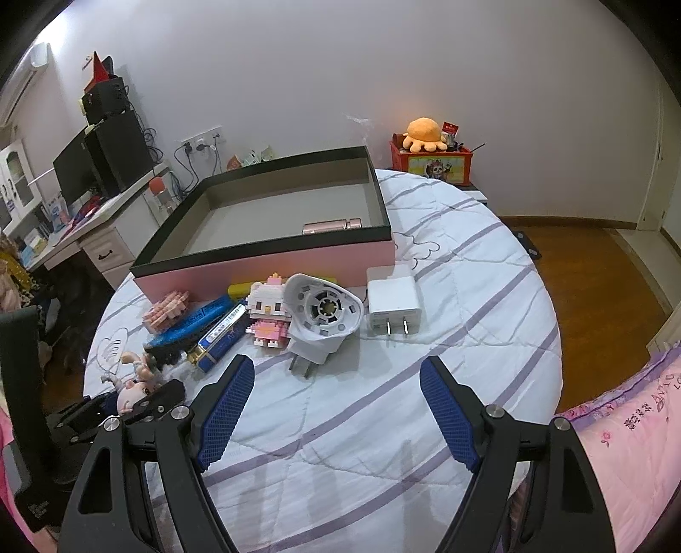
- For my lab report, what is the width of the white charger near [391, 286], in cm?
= 3.9
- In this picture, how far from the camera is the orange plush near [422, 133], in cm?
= 87.7
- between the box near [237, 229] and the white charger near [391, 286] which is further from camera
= box
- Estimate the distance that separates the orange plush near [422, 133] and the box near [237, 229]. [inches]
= 35.8
